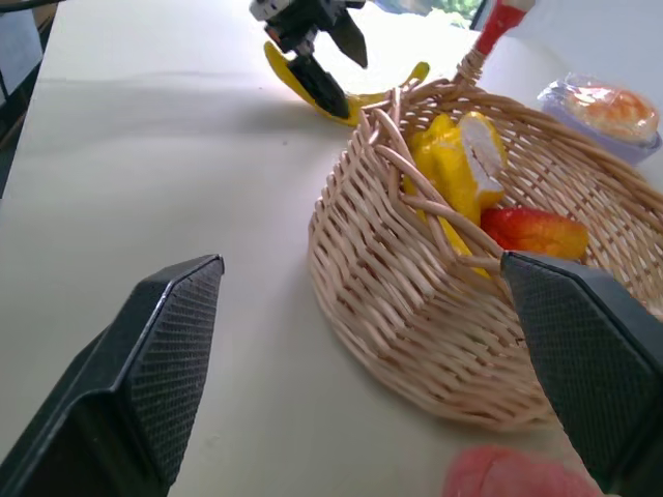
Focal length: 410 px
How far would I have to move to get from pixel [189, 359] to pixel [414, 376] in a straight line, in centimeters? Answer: It's about 14.1cm.
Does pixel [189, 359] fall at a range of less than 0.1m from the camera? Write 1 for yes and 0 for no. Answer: 1
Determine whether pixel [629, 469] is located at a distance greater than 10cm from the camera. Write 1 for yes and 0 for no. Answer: 0
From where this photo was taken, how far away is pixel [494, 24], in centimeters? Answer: That's 23.2cm.
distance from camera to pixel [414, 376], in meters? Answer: That's 0.194m.
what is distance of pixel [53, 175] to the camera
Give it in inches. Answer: Depth: 10.6in.
